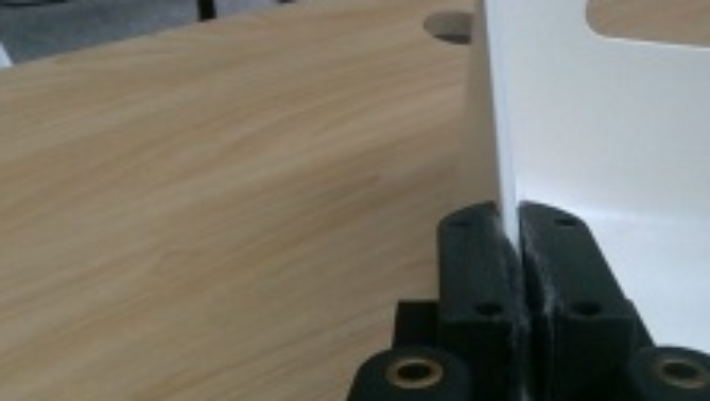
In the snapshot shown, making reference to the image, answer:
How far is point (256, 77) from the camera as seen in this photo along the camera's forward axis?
0.411 meters

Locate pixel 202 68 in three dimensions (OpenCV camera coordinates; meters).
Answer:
(-0.086, -0.075, 0.418)

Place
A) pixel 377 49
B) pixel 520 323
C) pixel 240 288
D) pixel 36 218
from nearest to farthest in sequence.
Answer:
pixel 520 323 → pixel 240 288 → pixel 36 218 → pixel 377 49

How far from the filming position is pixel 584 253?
0.087 meters

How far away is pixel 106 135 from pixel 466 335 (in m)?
0.323

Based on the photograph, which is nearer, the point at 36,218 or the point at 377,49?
the point at 36,218

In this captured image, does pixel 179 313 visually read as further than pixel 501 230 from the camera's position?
Yes

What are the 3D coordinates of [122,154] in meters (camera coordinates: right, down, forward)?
(-0.111, -0.022, 0.353)

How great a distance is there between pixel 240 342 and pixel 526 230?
0.187 meters

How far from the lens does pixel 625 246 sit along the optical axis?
28.8 cm

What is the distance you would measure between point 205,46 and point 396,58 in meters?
0.115

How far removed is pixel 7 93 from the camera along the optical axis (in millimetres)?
395

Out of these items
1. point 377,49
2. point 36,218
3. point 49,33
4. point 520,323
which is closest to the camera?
point 520,323

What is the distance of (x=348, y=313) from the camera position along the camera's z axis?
0.895 ft

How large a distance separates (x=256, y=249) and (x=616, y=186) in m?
0.159

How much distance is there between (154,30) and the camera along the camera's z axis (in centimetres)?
173.6

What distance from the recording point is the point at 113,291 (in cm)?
28.4

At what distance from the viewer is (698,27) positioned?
1.568 ft

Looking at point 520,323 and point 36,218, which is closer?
point 520,323

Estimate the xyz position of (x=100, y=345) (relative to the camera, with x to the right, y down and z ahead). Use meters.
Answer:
(-0.092, 0.054, 0.263)

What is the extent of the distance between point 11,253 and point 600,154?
0.249 meters

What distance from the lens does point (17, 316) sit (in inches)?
10.82

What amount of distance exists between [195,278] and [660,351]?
0.240 meters
